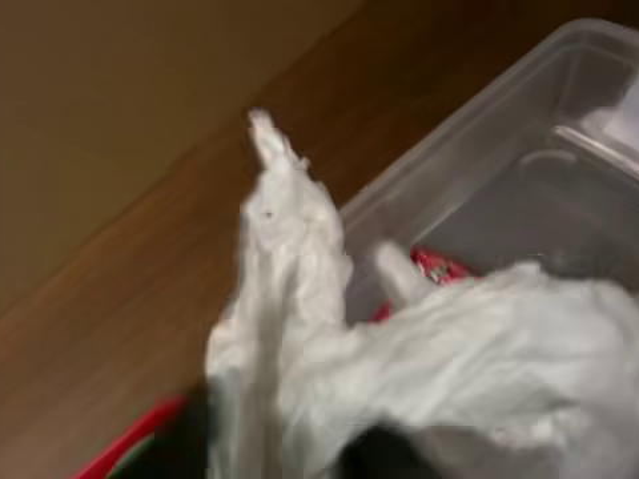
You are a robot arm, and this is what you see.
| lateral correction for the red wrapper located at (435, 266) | right |
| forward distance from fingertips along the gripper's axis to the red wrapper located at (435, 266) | 22 cm |
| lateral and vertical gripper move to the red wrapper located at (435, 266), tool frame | right: 12 cm and down: 8 cm |
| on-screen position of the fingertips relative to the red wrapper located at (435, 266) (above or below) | below |
